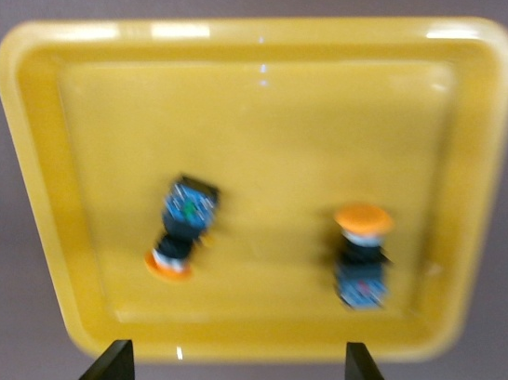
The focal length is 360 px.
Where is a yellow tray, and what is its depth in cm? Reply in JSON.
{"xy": [274, 134], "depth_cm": 27.4}
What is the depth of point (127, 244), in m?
0.311
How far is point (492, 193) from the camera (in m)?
0.292
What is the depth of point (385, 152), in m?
0.279
